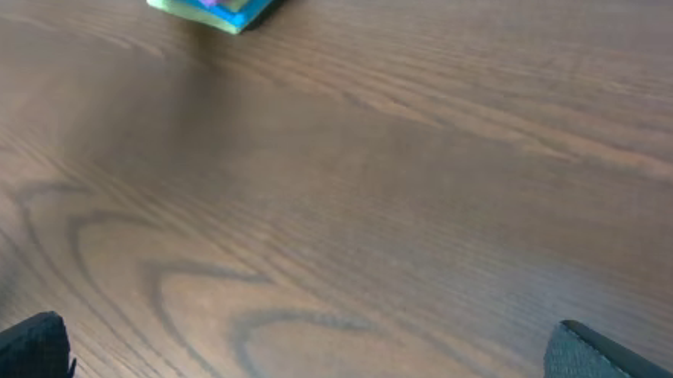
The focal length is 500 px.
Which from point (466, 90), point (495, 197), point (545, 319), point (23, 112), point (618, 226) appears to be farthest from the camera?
point (23, 112)

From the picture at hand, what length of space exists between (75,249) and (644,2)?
0.557m

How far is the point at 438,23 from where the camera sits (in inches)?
19.58

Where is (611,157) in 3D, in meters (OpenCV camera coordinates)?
(0.199, -0.023, 0.372)

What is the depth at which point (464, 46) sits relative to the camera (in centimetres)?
47.1

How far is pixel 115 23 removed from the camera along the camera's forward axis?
2.096ft

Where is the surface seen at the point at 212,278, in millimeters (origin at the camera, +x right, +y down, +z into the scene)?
(-97, 70, 383)

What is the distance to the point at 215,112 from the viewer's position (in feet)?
1.618

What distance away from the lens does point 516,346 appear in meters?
0.312

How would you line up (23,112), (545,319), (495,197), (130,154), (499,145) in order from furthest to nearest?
(23,112) → (130,154) → (499,145) → (495,197) → (545,319)

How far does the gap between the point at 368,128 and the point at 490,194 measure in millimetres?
120

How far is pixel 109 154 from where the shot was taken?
0.492 metres

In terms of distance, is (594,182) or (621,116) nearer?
(594,182)

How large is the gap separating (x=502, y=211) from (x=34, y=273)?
397 mm

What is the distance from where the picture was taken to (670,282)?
31.5 cm

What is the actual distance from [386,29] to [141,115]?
275 mm

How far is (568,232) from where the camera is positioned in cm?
34.7

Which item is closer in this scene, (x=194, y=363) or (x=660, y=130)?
(x=194, y=363)

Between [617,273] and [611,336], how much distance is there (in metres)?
0.042

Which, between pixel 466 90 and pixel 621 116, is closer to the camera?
pixel 621 116

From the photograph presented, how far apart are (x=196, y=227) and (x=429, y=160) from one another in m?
0.202

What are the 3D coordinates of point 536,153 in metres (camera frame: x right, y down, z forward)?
(0.152, -0.028, 0.388)

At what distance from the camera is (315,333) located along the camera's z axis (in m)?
0.342
